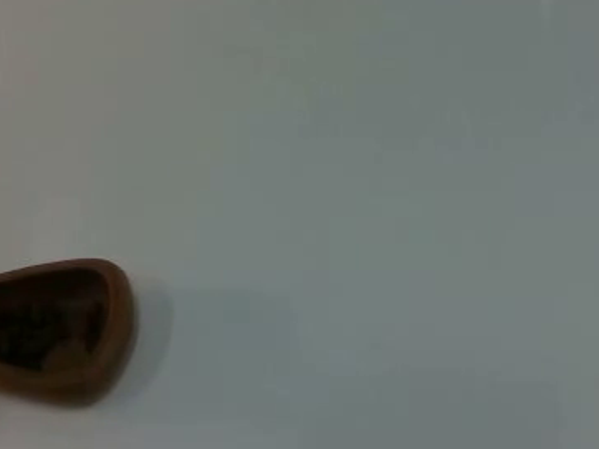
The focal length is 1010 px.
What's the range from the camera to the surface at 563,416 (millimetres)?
437 millimetres.
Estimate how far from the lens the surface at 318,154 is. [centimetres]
56.1 centimetres.
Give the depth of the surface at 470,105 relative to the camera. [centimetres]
58.0 centimetres.
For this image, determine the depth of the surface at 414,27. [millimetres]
633 millimetres.
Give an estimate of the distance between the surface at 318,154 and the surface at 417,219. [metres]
0.073 metres.
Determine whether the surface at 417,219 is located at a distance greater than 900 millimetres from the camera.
Nope.
